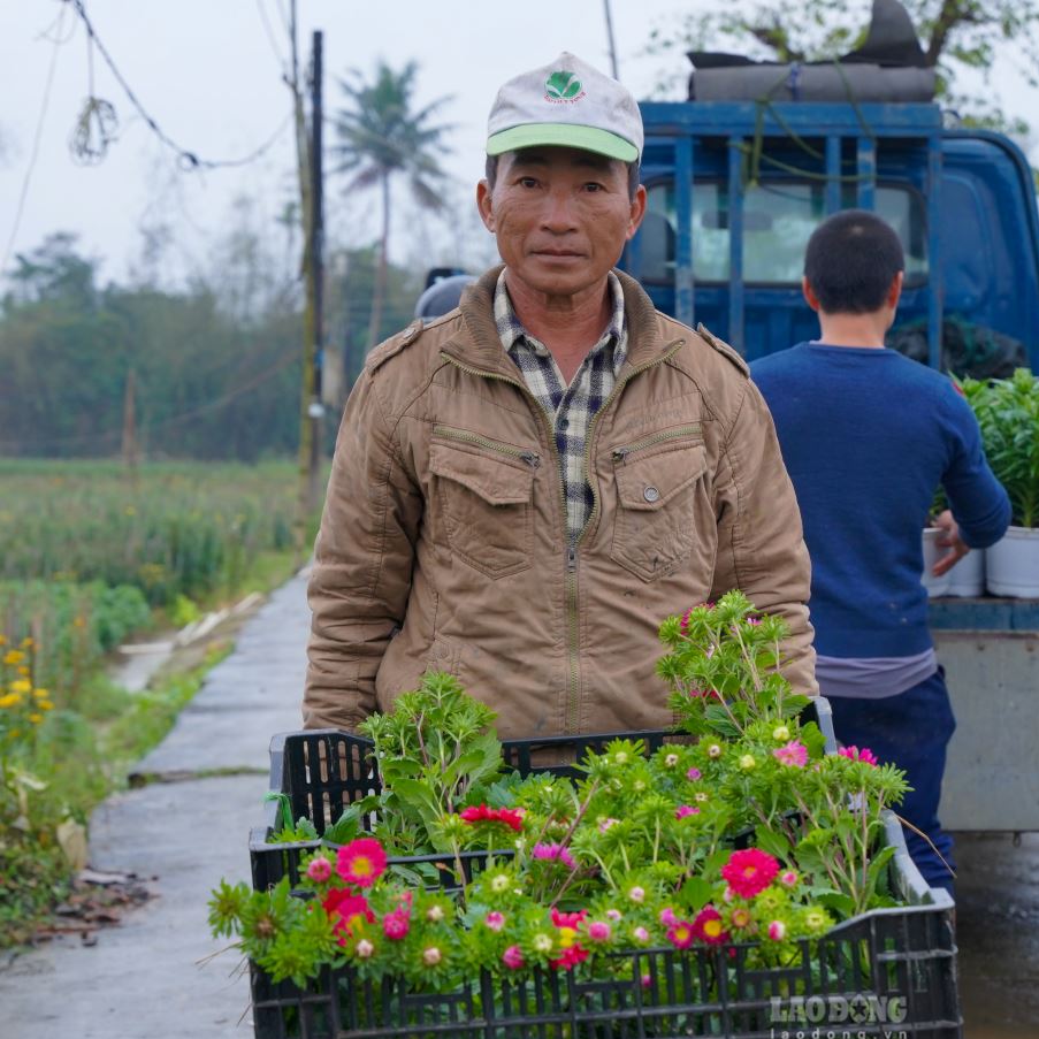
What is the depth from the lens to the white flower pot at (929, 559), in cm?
452.7
